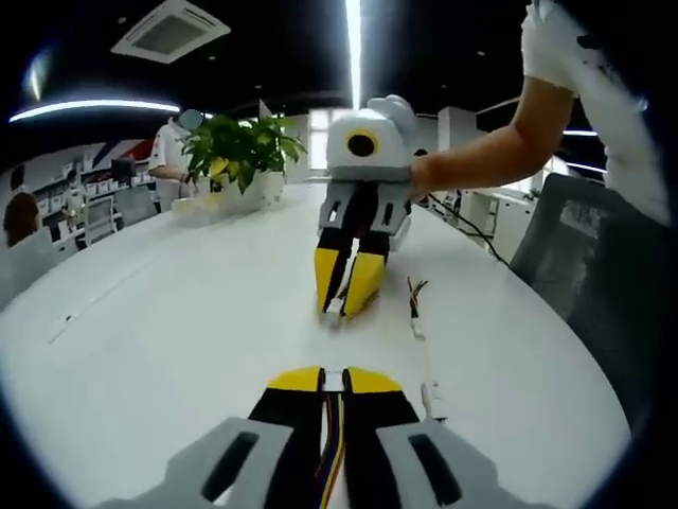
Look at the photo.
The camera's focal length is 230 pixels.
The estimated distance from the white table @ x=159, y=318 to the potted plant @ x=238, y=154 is 493 millimetres.
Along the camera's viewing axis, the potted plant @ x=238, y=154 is 502 millimetres out.
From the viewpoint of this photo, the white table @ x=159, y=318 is 159 millimetres away.
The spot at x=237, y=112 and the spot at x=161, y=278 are 5876 millimetres apart.
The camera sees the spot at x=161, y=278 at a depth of 235 millimetres.
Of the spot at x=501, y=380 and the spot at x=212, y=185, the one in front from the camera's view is the spot at x=501, y=380.
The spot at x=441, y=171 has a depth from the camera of 269 millimetres.
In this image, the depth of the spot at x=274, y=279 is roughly 237 millimetres.
